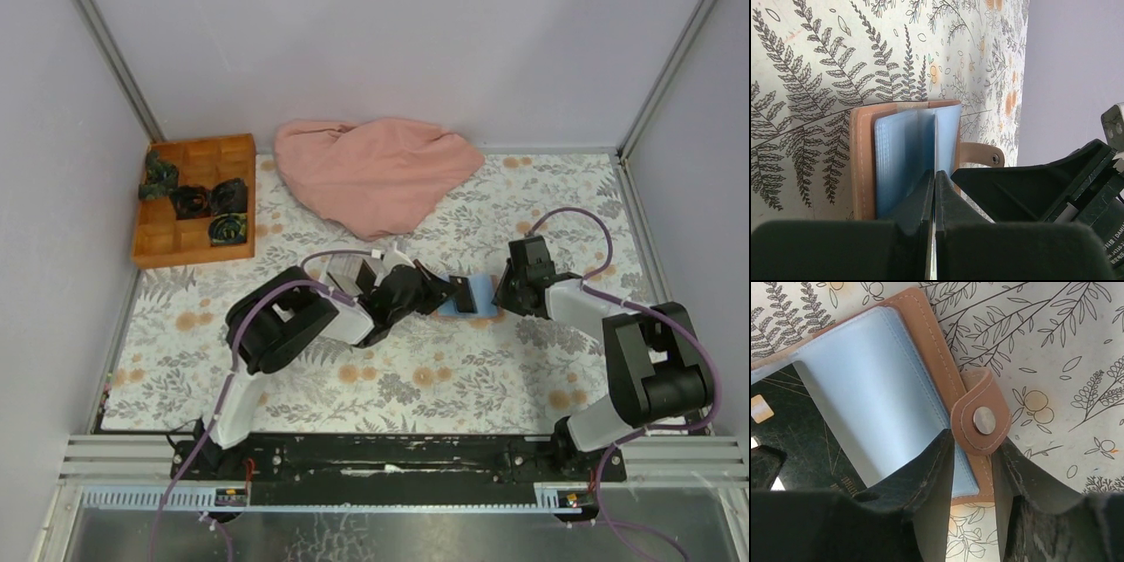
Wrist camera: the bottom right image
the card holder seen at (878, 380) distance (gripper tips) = 0.050 metres
